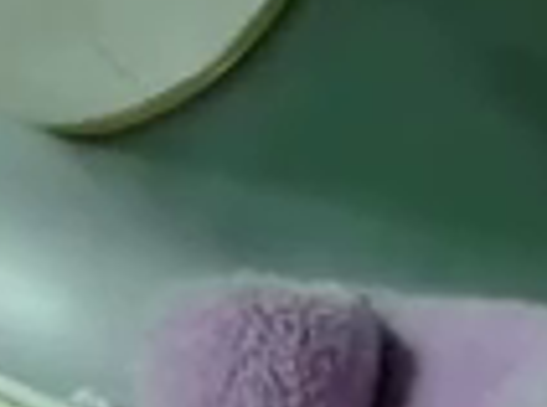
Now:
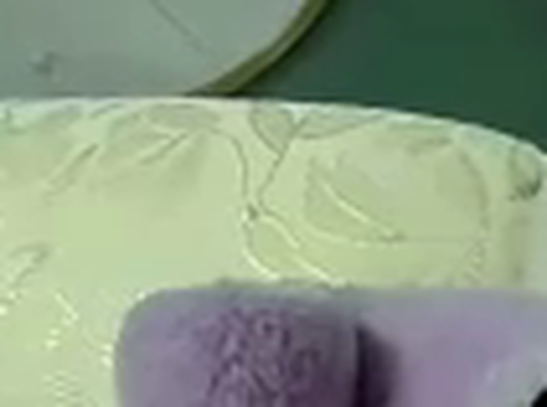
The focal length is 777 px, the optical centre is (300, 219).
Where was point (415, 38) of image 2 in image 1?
[359, 81]
